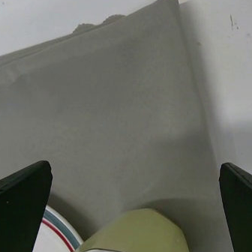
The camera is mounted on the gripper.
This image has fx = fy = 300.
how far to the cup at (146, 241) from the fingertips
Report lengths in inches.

Around 2.7 in.

